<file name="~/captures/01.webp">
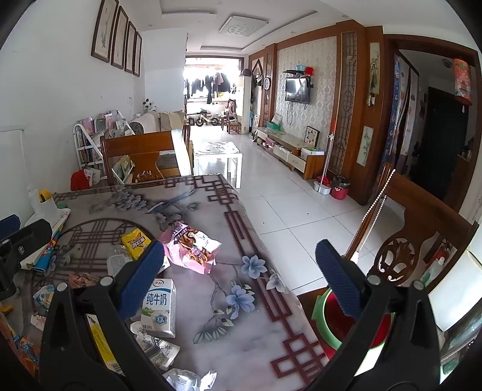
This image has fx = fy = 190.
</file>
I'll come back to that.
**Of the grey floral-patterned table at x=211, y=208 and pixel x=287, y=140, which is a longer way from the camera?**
Pixel x=287, y=140

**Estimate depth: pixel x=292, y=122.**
~3.25 m

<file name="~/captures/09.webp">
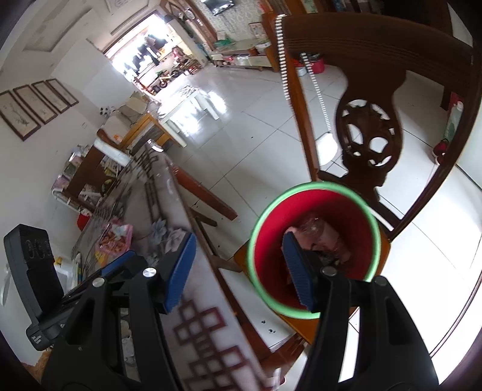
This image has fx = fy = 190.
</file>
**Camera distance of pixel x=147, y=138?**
~1.99 m

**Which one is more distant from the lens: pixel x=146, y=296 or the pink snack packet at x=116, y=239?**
The pink snack packet at x=116, y=239

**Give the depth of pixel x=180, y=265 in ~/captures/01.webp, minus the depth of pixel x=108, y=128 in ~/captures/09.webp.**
-1.66 m

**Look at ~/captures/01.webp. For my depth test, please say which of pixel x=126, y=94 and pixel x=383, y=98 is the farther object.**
Pixel x=126, y=94

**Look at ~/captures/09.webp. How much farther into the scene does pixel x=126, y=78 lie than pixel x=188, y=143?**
~0.60 m

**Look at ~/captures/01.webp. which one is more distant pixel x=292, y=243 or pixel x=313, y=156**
Pixel x=313, y=156

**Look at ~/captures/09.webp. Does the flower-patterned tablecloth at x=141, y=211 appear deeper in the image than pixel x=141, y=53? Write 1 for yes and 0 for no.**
0

